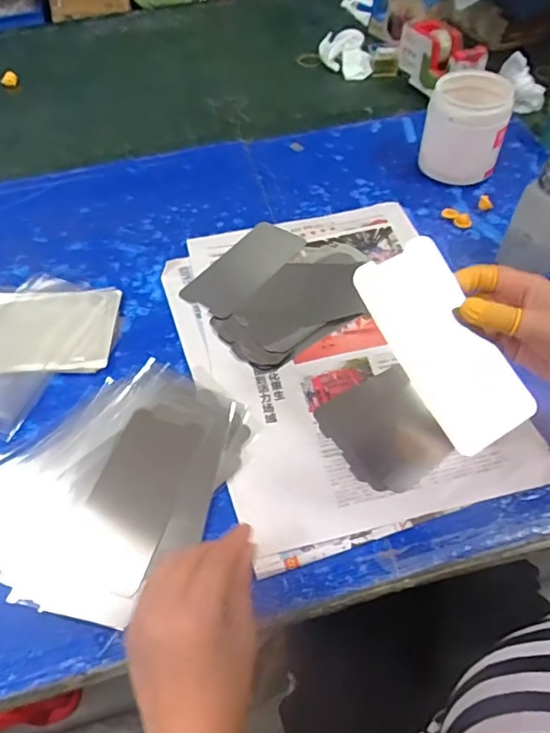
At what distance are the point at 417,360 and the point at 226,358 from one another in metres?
0.209

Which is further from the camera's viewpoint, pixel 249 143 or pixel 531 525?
pixel 249 143

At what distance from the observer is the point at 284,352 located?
53.7 cm

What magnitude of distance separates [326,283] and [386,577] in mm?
313

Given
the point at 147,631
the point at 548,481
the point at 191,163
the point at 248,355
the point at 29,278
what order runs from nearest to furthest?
the point at 147,631
the point at 548,481
the point at 248,355
the point at 29,278
the point at 191,163

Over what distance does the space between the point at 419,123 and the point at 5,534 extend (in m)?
0.729

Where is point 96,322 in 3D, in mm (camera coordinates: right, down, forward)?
(-192, -48, 570)

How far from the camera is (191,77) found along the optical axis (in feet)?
2.878

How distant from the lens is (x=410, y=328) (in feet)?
1.309

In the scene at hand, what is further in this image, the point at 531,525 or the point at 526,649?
the point at 531,525

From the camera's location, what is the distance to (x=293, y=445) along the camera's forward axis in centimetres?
47.5

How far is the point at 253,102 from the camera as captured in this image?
80.8 cm

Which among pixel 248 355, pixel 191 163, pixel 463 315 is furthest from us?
pixel 191 163

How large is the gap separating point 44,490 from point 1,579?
7.5 centimetres

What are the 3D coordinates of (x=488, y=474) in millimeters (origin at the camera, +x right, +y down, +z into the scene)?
(181, 92, 448)

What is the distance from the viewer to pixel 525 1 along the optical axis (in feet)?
2.694

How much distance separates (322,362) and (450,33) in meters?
0.584

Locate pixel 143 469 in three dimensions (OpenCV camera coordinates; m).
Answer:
(-0.119, 0.093, 0.479)

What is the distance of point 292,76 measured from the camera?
87.0 centimetres

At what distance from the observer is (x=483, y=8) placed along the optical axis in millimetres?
833

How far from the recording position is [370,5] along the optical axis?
0.942 m

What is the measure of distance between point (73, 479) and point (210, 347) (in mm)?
182

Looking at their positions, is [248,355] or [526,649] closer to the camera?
[526,649]
